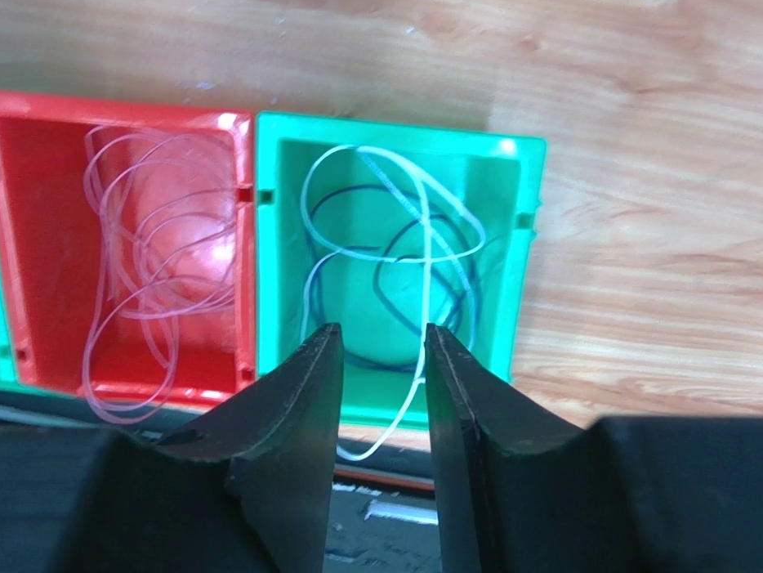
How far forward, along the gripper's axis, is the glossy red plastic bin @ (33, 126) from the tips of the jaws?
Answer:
Estimated 12.4 cm.
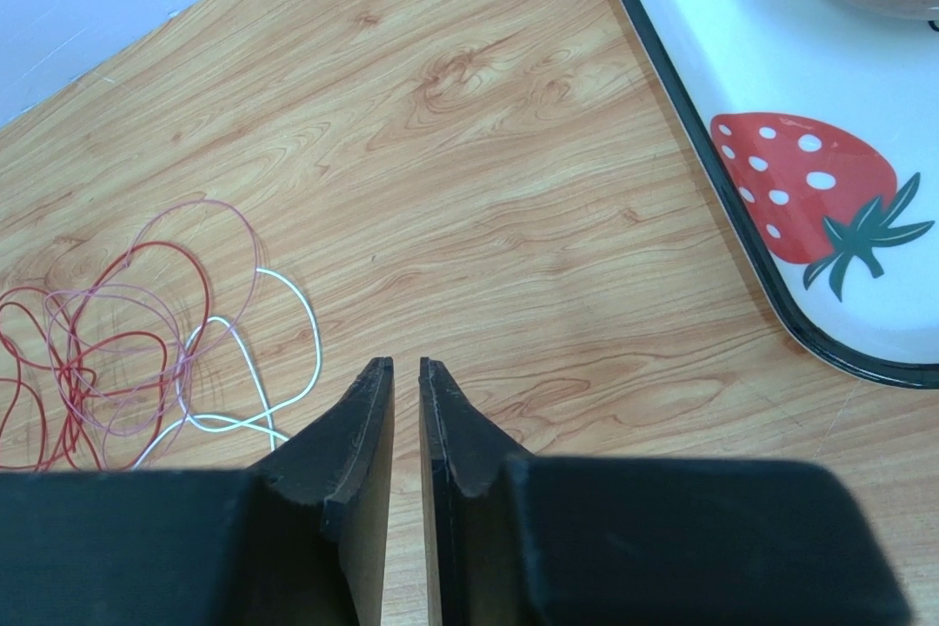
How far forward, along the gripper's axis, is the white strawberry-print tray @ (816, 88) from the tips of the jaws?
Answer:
Estimated 13.4 cm.
